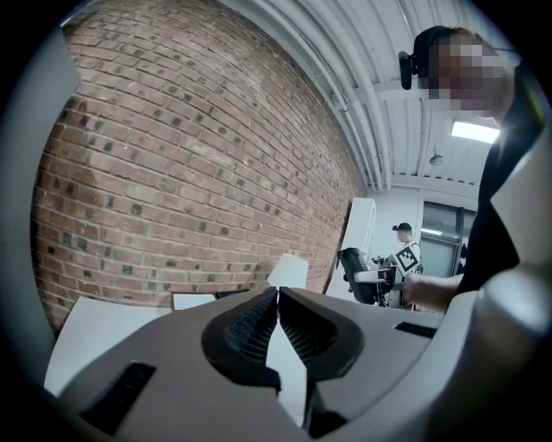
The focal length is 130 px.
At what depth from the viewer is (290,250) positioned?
938 millimetres

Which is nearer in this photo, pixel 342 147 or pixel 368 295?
pixel 368 295

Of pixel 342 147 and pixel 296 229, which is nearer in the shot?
pixel 296 229

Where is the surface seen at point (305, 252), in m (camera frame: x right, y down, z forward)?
(0.256, 0.272, 1.088)

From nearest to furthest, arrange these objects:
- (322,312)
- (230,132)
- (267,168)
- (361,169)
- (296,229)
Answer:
(322,312) → (230,132) → (267,168) → (296,229) → (361,169)

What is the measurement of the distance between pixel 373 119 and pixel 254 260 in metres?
1.780

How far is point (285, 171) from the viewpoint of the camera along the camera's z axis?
77.4cm

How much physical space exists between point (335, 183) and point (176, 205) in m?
1.378

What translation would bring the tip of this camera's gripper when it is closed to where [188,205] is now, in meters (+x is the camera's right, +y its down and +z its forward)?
(-0.356, -0.114, 0.349)

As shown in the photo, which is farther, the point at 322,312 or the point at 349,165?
the point at 349,165

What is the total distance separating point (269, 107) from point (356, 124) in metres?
1.217

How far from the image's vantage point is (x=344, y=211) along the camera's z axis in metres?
1.581

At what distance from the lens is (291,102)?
0.709 m

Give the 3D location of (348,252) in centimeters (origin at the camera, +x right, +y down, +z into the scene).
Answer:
(20.0, 8.7, 32.9)

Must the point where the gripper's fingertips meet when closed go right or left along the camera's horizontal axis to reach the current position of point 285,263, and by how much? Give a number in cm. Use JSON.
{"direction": "right", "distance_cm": 4.4}

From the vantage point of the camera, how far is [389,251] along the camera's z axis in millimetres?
1891

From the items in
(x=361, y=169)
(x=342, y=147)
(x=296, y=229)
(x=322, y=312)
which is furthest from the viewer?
(x=361, y=169)

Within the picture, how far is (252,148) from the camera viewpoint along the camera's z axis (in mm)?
601

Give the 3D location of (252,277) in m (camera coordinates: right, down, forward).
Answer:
(-0.142, 0.339, 0.736)

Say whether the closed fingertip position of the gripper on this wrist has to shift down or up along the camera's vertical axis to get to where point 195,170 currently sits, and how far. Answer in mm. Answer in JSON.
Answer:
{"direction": "up", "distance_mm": 256}

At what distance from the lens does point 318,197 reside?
108.2 cm

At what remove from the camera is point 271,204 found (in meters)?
0.747

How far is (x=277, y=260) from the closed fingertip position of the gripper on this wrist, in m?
0.779

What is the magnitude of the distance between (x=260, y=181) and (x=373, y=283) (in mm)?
641

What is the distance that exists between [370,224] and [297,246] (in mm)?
1158

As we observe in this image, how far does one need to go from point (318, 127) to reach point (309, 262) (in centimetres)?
122.1

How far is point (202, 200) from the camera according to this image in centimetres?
49.3
